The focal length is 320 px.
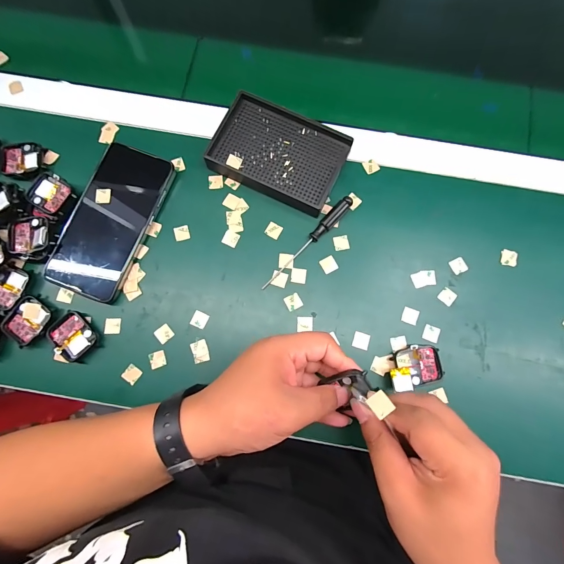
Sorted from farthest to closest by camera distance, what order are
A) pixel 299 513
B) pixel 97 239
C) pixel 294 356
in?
pixel 97 239 > pixel 299 513 > pixel 294 356

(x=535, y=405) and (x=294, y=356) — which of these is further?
(x=535, y=405)

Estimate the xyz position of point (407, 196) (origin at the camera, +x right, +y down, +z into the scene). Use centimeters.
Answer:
(13.8, -9.4, 35.1)

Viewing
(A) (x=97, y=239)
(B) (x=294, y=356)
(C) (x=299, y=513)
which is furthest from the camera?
(A) (x=97, y=239)

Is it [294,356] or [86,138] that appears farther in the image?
[86,138]

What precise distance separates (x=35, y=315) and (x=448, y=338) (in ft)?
1.359

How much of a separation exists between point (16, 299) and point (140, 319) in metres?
0.125

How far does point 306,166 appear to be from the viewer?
343 millimetres

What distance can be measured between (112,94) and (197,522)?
0.490 metres

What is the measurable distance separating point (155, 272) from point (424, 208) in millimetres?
298

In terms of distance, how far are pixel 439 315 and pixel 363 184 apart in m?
0.162

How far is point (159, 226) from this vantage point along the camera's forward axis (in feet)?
1.128

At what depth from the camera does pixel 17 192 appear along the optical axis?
329mm

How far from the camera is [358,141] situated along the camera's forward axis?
1.192 feet

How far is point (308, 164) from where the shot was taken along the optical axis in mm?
343

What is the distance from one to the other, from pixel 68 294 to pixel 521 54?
153.0 centimetres

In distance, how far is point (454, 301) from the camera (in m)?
0.330

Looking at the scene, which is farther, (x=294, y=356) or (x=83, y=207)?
(x=83, y=207)

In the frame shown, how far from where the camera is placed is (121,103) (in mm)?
427

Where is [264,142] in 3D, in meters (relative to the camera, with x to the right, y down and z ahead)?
(-0.019, -0.152, 0.346)

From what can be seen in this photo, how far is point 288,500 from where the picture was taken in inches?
12.17

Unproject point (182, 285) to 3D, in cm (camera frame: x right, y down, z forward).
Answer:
(-10.4, 0.3, 33.2)

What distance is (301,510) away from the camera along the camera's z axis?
303mm
